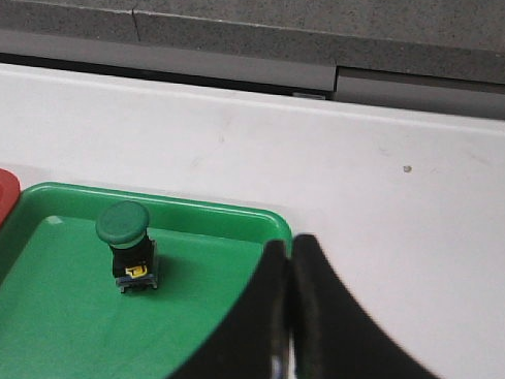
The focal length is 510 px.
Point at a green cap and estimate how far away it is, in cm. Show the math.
Position in the image: (122, 222)
Opposite edges: (96, 225), (148, 225)
Size in pixels = 148 - 96 = 52 px
Real size: about 3.7 cm
Depth = focal length * real size / size in pixels = 510 * 3.7 / 52 = 36.3 cm
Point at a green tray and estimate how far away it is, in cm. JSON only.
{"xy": [49, 327], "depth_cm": 39.7}
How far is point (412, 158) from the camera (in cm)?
53.6
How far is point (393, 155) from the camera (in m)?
0.539
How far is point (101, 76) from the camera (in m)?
0.625
